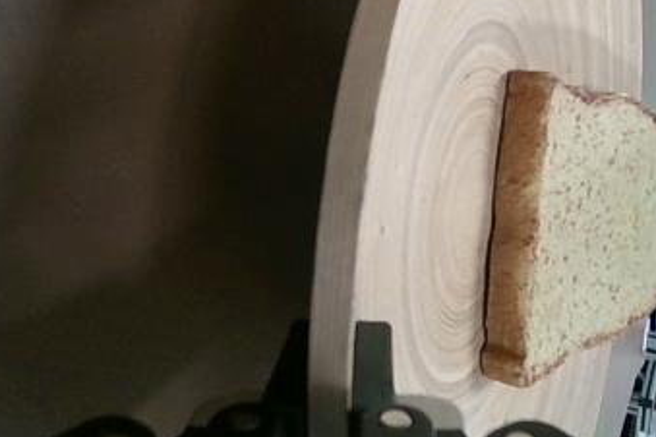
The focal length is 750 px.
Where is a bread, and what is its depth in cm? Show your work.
Location: (579, 256)
Edge pixels: (570, 355), (593, 93)
Size in pixels = √((593 - 570)² + (355 - 93)²) = 263 px
Physical size ≈ 10.3 cm
Distance = focal length · physical size / size in pixels = 750 · 10.3 / 263 = 29.4 cm
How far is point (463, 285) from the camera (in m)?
0.250
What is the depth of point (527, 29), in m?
0.276
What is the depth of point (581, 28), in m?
0.316
